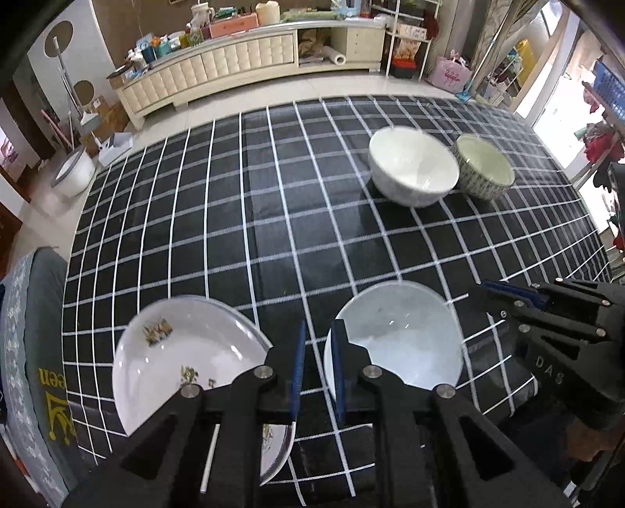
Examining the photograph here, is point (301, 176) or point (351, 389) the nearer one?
point (351, 389)

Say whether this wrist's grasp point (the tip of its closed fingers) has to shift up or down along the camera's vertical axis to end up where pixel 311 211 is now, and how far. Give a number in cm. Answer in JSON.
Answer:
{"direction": "up", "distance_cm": 9.4}

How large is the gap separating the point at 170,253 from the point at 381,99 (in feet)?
1.516

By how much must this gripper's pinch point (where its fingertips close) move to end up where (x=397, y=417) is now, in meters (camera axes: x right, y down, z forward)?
(0.023, 0.010, -0.075)

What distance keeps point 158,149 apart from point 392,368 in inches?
19.78

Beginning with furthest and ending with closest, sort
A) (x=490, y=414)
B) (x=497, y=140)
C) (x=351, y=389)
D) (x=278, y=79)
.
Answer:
(x=278, y=79) → (x=497, y=140) → (x=490, y=414) → (x=351, y=389)

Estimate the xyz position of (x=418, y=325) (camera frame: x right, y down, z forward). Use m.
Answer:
(0.095, 0.058, 0.201)

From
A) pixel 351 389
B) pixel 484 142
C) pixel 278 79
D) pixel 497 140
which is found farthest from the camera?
pixel 278 79

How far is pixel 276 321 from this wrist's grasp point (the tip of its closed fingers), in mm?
106

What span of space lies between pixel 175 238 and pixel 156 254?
33 mm

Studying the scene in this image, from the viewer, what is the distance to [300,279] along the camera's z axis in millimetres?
243

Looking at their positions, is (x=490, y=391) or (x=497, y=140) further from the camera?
(x=497, y=140)

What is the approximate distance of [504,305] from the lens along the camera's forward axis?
115mm

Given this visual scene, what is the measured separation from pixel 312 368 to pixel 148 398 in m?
0.174

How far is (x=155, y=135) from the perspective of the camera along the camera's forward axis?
103.6 cm

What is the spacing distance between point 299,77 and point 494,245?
1564 mm

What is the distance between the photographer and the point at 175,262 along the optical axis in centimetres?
25.1

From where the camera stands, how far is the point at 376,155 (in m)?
0.253

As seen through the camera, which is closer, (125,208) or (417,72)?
(125,208)

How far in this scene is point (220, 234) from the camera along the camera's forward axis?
265 millimetres

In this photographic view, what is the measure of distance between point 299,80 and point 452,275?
1.541m

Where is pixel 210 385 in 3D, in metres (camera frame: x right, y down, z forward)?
(-0.094, 0.109, 0.179)

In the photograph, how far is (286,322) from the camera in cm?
22.6

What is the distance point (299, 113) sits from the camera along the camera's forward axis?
360mm

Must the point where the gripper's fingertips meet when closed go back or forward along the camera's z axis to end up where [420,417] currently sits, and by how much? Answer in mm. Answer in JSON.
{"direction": "back", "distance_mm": 69}

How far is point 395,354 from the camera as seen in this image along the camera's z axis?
20.4cm

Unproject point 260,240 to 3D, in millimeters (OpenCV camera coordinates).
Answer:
(-61, -24, 261)
